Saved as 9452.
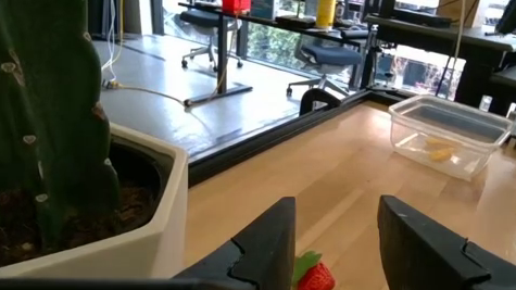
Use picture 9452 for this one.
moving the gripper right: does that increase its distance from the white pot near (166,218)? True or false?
true

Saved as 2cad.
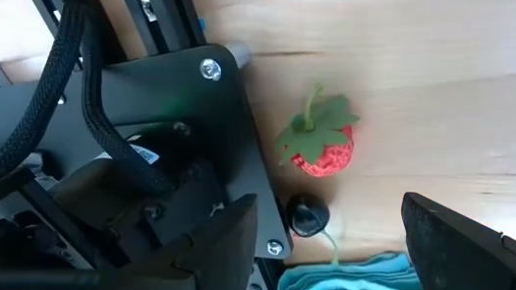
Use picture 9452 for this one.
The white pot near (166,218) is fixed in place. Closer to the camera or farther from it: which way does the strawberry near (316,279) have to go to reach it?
closer

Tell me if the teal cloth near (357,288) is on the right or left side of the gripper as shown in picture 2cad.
right

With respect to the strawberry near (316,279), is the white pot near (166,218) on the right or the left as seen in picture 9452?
left

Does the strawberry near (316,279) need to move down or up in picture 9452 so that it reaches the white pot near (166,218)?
up

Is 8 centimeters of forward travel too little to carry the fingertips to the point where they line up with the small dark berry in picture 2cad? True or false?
false

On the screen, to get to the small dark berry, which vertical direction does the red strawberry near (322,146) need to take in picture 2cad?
down

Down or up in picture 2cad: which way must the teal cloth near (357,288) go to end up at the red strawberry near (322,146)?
up

